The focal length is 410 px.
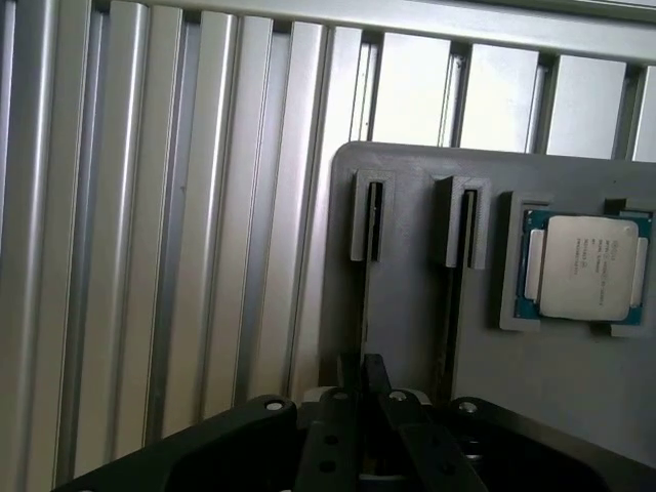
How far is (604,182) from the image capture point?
17.4 centimetres

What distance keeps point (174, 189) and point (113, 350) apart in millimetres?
79

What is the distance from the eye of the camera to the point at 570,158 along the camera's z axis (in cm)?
17.4

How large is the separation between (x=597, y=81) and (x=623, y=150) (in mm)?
34

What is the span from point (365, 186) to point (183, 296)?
0.315 ft

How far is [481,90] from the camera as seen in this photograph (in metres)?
0.178

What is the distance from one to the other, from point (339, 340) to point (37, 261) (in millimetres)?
143

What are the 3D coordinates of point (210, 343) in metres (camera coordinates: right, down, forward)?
(-0.053, 0.043, 0.185)

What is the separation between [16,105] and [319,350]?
0.572 ft

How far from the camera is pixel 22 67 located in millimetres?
177

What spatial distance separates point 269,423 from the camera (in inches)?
3.75

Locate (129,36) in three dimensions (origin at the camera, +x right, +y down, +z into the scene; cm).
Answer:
(-8.7, -9.5, 17.6)

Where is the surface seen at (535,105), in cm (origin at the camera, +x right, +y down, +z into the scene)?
(9.4, -6.6, 18.1)

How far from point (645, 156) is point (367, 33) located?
137 millimetres

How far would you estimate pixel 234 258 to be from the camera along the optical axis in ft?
0.598

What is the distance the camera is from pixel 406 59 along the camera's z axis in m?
0.177

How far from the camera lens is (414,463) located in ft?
0.248

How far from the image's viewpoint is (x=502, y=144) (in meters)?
0.179
